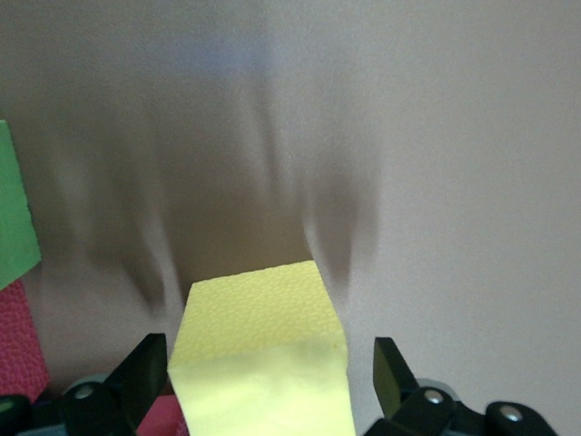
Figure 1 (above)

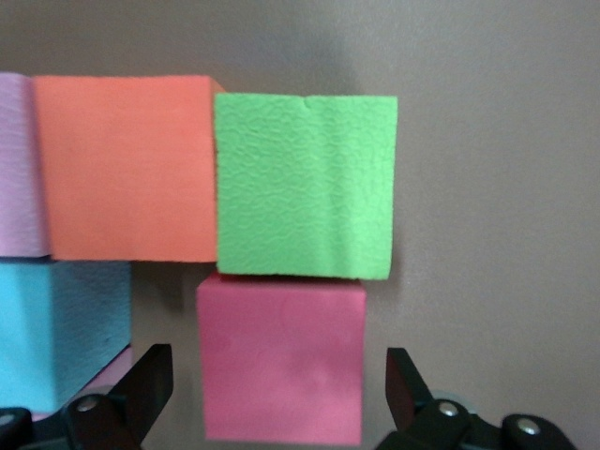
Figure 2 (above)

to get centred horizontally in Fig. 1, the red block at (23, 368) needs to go right.
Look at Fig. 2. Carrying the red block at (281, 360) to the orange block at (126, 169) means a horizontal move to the left in the frame.
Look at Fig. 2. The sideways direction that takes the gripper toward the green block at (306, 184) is right.
